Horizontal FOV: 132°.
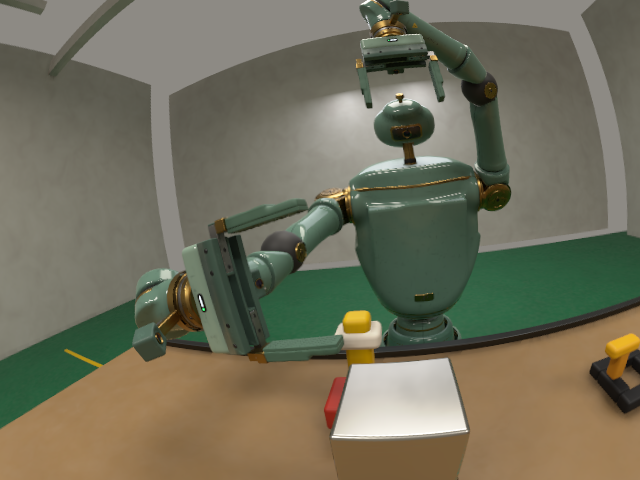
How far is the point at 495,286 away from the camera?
2478mm

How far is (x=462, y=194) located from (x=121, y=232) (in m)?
4.99

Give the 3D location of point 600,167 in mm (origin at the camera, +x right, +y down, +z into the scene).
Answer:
(5555, -1436, 3325)

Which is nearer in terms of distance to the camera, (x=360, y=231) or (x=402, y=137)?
(x=402, y=137)

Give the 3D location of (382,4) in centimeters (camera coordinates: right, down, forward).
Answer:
(11.5, -43.3, 37.1)

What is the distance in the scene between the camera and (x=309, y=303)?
118.80 inches

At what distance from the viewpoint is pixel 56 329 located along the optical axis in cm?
245.2

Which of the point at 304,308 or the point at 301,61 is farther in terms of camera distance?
the point at 301,61

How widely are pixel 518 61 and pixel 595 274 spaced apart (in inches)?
159.90

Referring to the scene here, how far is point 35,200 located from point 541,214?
8.04 metres

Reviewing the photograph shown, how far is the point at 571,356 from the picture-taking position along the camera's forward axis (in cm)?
29.5

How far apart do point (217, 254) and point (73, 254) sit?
14.642ft

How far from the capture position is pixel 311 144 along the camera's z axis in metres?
4.70

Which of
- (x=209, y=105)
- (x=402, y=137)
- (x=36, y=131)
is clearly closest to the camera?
(x=402, y=137)

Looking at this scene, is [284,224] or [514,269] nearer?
[514,269]

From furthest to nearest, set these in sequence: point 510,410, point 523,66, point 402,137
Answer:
1. point 523,66
2. point 402,137
3. point 510,410

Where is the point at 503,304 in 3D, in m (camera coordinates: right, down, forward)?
(1.636, 0.575, 2.050)

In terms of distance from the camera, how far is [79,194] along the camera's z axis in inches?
121.62

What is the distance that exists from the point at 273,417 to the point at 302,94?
16.894 feet

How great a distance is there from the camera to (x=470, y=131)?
3998 mm

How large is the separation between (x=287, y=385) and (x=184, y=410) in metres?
0.18

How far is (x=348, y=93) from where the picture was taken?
4.39 metres

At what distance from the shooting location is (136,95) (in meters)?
4.15
